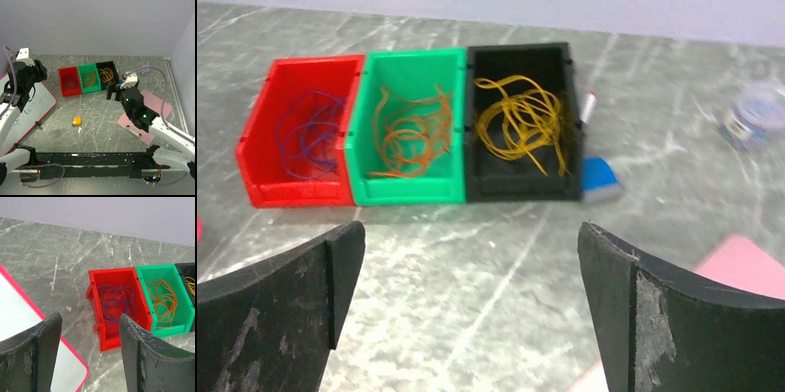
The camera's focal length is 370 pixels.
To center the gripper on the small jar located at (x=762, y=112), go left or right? right
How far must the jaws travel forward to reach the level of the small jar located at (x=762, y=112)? 23.6 cm
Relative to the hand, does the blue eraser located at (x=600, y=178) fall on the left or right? right
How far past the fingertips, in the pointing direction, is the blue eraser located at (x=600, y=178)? 18.3 cm
